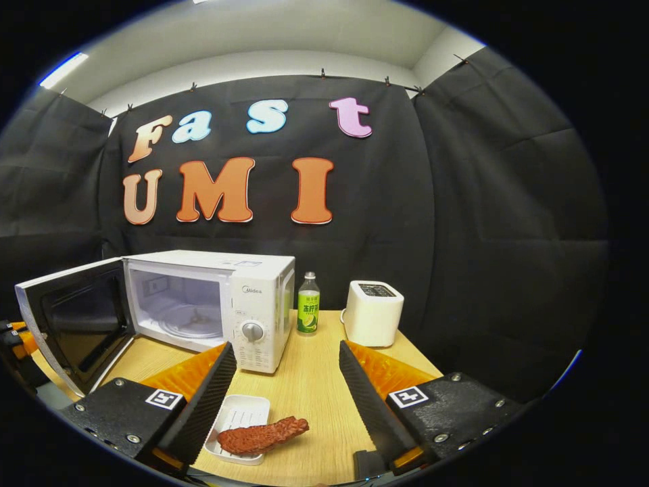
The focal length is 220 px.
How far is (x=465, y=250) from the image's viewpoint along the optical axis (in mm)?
716

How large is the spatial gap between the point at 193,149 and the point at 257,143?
29.3 cm

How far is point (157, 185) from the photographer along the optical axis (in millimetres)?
712

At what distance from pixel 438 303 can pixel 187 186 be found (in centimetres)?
120.8

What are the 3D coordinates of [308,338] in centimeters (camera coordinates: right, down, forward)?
(-3.6, 31.3, 57.3)

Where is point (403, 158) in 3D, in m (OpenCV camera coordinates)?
(0.361, -0.411, 0.828)

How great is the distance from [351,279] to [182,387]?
80.9 centimetres

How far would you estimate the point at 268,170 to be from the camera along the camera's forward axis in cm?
79.0

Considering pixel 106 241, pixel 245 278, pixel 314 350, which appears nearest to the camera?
pixel 245 278

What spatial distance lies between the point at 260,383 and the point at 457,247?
0.84 metres

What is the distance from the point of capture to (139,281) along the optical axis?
40.0 cm

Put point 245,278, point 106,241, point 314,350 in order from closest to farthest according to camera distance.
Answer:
point 245,278, point 314,350, point 106,241

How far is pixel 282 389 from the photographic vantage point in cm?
32.1

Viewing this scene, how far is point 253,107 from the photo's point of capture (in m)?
0.76

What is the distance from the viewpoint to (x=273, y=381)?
13.55 inches

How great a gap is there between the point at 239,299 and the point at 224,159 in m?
0.71

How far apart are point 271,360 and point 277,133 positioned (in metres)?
0.90

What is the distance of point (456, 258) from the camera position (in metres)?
0.75

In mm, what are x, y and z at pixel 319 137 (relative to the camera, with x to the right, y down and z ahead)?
(-2, -499, 802)

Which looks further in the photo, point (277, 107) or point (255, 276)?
point (277, 107)

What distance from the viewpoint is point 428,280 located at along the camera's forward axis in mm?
853

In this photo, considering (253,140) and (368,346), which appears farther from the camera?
(253,140)

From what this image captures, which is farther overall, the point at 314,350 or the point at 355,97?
the point at 355,97
